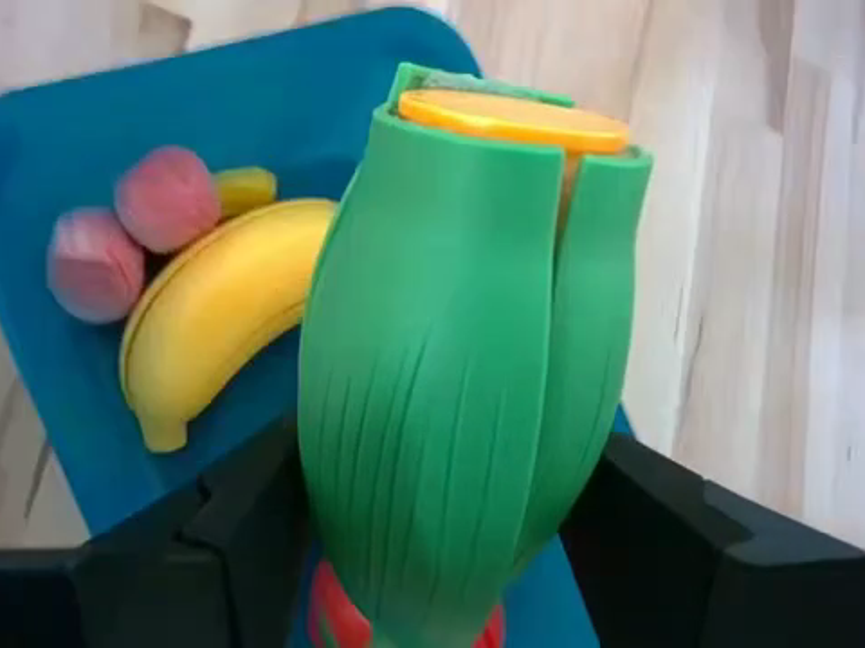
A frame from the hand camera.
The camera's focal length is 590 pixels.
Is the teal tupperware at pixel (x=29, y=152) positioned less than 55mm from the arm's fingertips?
no
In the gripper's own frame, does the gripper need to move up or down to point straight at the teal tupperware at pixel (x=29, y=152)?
up
